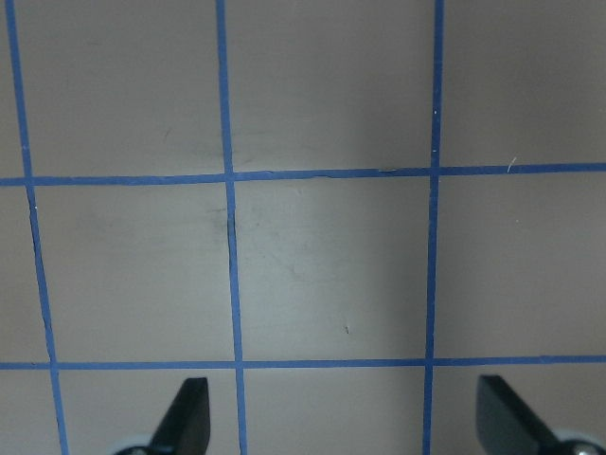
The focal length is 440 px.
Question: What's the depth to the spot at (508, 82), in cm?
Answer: 49.2 centimeters

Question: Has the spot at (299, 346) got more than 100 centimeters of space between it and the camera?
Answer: No

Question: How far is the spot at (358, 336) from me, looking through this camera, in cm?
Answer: 54.9 centimeters

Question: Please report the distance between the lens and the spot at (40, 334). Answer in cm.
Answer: 55.8 centimeters

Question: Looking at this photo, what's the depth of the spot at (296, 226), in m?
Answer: 0.526 meters

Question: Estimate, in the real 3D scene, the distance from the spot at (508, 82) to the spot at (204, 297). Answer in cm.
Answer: 43.6 centimeters

